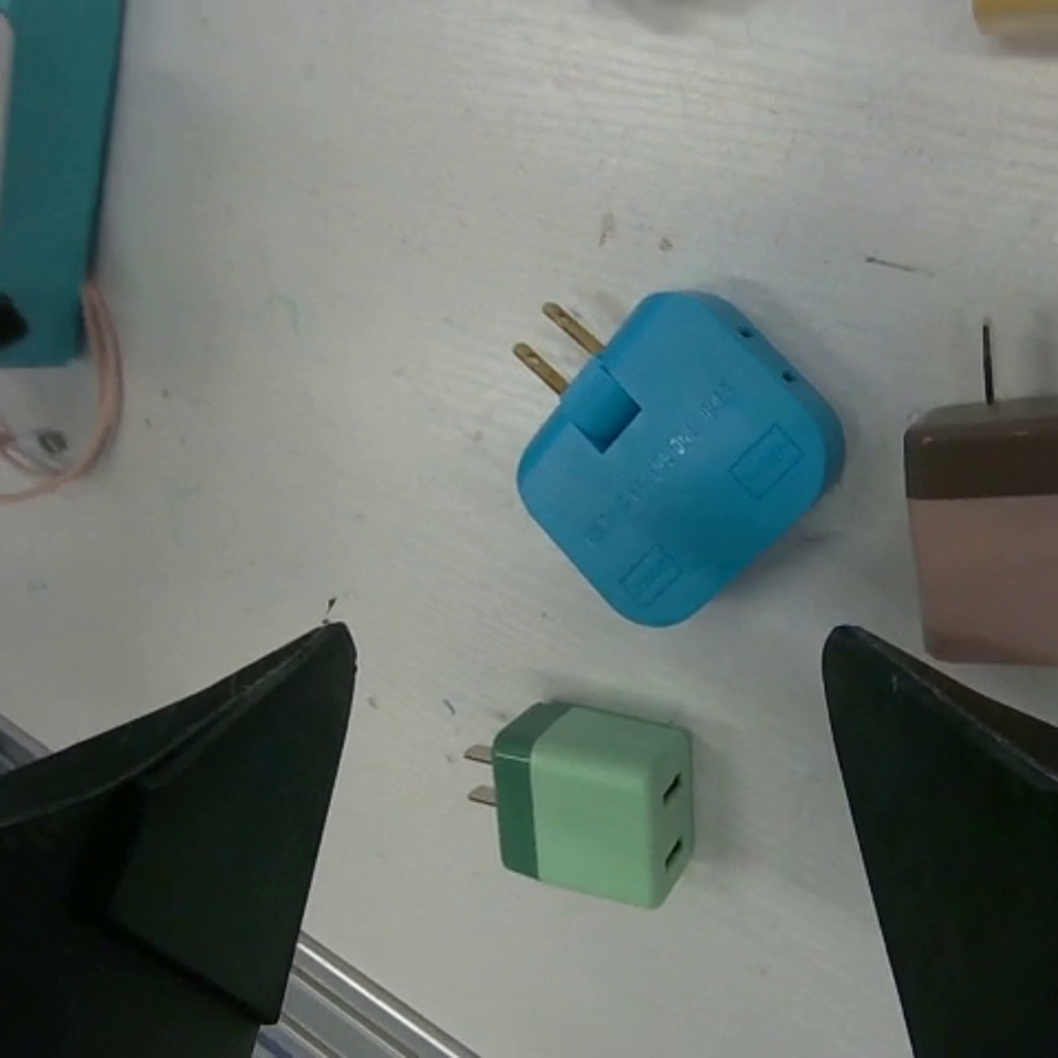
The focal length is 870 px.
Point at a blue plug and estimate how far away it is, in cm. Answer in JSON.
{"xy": [682, 452], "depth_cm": 18.1}
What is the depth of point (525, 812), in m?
0.21
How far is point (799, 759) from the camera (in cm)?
20.5
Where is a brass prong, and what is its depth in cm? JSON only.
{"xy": [556, 309], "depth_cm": 20.5}
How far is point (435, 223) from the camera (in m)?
0.22
